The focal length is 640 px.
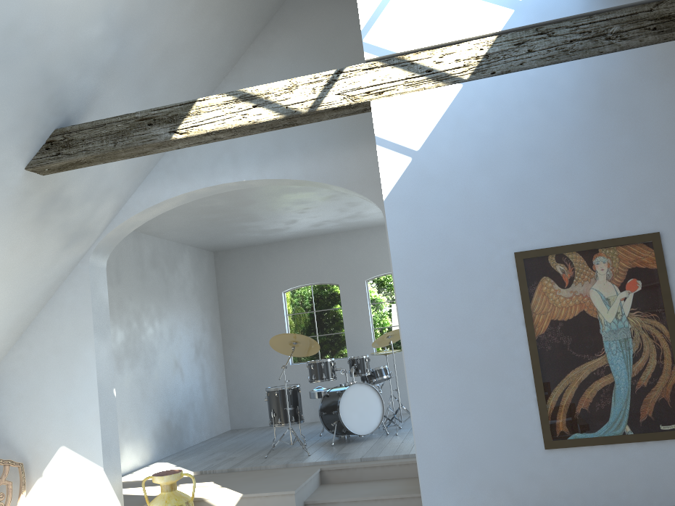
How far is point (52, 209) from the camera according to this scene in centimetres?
477

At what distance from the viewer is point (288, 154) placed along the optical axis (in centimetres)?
521

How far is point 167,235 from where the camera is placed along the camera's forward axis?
29.3 ft

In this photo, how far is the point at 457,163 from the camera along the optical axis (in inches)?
143

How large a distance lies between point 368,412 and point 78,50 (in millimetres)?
5324

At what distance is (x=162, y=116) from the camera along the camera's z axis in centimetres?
408

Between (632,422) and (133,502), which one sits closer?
(632,422)

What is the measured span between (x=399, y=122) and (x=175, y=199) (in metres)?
2.48

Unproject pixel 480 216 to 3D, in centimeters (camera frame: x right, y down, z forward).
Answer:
(79, -20, 357)

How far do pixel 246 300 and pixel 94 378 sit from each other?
5.27m

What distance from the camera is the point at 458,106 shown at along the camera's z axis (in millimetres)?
3658

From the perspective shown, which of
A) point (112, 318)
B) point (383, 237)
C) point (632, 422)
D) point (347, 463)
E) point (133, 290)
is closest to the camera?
point (632, 422)

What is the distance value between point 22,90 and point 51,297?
227 cm

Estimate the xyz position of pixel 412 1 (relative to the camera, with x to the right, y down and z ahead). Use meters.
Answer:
(0.44, -1.48, 3.78)

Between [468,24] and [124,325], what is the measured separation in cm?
571

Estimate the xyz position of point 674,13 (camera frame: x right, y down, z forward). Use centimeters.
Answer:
(181, -129, 347)

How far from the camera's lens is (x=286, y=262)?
10527 mm

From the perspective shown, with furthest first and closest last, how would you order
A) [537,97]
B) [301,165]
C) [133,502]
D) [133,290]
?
[133,290]
[133,502]
[301,165]
[537,97]

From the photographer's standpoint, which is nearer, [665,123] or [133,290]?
[665,123]

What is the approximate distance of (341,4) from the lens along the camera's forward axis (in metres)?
5.25

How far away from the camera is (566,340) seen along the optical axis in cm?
339

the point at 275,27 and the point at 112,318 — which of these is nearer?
the point at 275,27

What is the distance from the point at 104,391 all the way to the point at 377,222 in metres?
5.39
